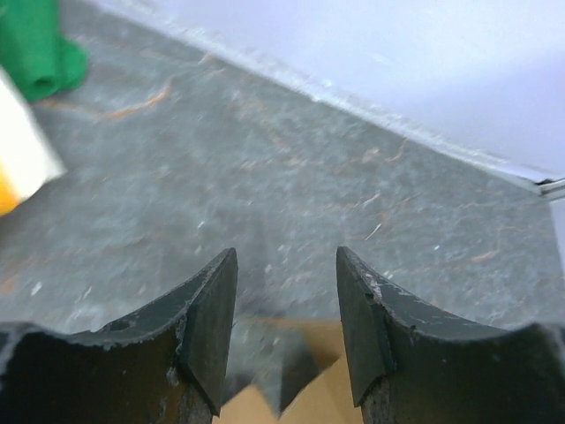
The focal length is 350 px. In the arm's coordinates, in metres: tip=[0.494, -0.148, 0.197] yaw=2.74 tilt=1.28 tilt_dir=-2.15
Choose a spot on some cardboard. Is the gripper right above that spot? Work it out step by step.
Cardboard: pixel (324, 402)
Going straight down, the gripper lands at: (180, 297)
Offset right in the picture: about 0.147 m
Offset up in the picture: about -0.094 m
Picture right, in the arm's axes = (cos(yaw), sin(yaw)) = (cos(2.74), sin(2.74)) = (-0.920, 0.391)
Picture up, in the arm's axes = (-sin(yaw), cos(yaw)) = (-0.391, -0.920)
Move = offset right * picture right + offset up * picture up = 0.147 * (-0.920, 0.391) + (-0.094) * (-0.391, -0.920) = (-0.098, 0.144) m
Target = tip + move = (0.494, -0.148) + (-0.098, 0.144) = (0.396, -0.004) m
Distance to move = sqrt((-0.098)^2 + 0.144^2) = 0.174 m
Lined up (within 0.02 m)? 0.174 >= 0.02, so no
